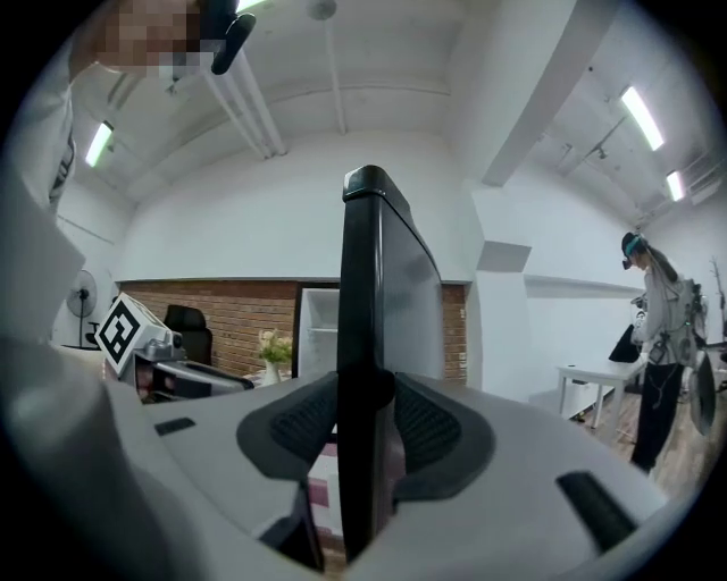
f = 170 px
Next, the distance between pixel (240,234) and the point located at (367,284). Answer in a sentence.
The straight-line distance between pixel (240,234) and the point located at (367,284) is 170cm.
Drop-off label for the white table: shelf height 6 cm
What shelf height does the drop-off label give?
The label gives a shelf height of 6 cm.
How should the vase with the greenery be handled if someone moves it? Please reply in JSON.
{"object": "vase with greenery", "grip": "hold the body of the vase, not the stems", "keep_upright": true, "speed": "slow and gentle"}
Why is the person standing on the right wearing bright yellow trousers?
The trousers on the person at the right are actually dark, not yellow.
Please report the distance between the lens and pixel (441,216). Answer in a sentence.
Pixel (441,216) sits 120cm from the camera.
the depth at the point located at (367,284)? Answer in a sentence.
The point located at (367,284) lies at roughly 10cm from the camera.
Quick one: depth of the red brick wall located at (222,305)? Answer in a sentence.
Relative to the camera, the red brick wall located at (222,305) sits at a depth of 128cm.
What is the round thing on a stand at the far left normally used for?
Blowing air to cool people
